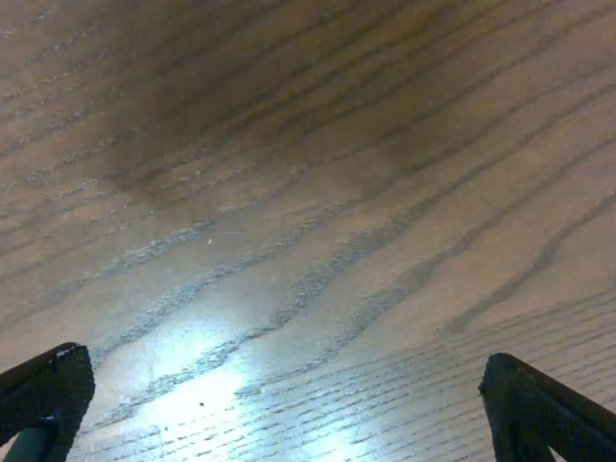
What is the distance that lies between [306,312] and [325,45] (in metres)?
0.091

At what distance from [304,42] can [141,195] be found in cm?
7.4

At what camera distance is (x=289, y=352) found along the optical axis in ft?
0.503

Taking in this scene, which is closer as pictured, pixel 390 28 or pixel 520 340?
pixel 390 28

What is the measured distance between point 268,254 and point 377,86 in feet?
0.220

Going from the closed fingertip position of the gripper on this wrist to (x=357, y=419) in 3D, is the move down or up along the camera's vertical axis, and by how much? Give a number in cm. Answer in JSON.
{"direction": "down", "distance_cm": 3.7}

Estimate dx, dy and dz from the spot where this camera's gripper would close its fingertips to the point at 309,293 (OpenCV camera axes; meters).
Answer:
(0.006, -0.012, 0.055)

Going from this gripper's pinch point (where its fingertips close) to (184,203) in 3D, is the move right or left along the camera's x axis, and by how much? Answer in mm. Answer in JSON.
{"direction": "left", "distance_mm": 37}

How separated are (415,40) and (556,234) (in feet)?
0.274

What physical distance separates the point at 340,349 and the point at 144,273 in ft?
0.250

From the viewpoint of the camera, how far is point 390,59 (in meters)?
0.136

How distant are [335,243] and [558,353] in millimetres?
95

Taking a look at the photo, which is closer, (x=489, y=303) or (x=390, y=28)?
(x=390, y=28)

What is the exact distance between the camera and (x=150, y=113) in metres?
0.134

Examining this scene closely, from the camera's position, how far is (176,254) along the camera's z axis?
0.471 feet

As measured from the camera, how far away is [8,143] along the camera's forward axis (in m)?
0.132

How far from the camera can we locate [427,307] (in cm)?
15.3

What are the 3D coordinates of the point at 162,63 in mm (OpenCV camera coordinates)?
(-47, -54, 131)

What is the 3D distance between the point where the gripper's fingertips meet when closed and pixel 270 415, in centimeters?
7.3

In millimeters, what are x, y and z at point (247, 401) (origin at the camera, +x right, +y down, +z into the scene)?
(-23, 64, 156)

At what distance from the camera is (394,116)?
0.140 meters

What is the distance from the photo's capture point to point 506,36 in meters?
0.137

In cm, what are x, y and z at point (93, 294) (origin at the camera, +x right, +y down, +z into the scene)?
(-7.7, 2.3, 14.4)

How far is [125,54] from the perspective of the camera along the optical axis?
13.0cm
